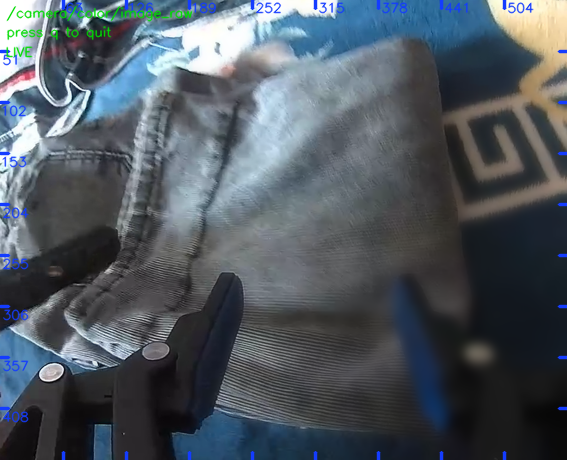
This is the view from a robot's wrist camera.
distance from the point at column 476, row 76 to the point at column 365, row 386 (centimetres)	17.1
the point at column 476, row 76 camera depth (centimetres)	17.2
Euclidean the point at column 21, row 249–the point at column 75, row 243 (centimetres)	15.4
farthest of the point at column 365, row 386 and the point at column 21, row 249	point at column 21, row 249
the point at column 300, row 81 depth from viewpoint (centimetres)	18.2
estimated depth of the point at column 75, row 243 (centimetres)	13.9
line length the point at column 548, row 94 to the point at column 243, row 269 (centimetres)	18.3
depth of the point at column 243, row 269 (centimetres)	17.3
